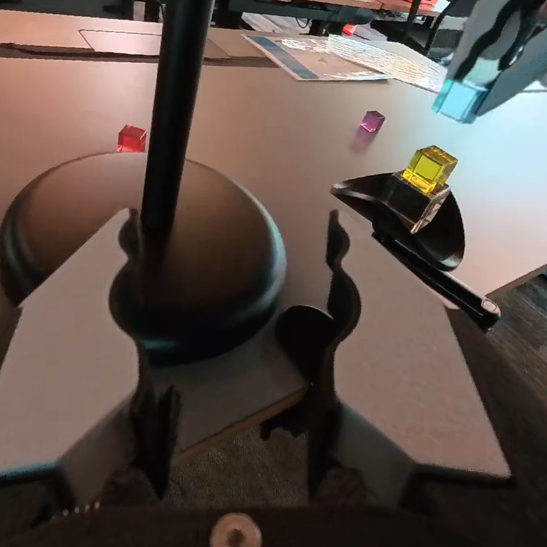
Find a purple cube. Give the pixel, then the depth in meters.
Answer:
[371, 122], 0.699 meters

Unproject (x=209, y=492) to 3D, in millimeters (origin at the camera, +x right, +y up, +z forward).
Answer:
(-165, -526, 1031)

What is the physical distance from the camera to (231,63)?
752 millimetres

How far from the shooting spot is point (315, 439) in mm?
357

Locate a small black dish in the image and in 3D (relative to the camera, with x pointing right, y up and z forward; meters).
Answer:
[445, 239], at (0.141, 0.031, 0.367)

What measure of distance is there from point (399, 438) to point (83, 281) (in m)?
0.07

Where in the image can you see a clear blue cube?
(456, 102)

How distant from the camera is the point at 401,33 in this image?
270.9 centimetres

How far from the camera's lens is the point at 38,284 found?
11.09 inches

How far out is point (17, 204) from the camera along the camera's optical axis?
12.68 inches

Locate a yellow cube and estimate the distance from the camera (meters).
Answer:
(428, 167), 0.332 meters

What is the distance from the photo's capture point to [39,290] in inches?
3.61

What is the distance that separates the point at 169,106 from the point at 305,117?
17.40 inches

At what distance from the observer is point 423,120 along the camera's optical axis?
81.8cm

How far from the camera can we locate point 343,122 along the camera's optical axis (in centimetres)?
70.2

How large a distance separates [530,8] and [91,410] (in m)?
0.39

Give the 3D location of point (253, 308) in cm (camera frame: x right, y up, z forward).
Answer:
(-1.9, -2.6, 33.4)

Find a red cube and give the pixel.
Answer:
[132, 139]
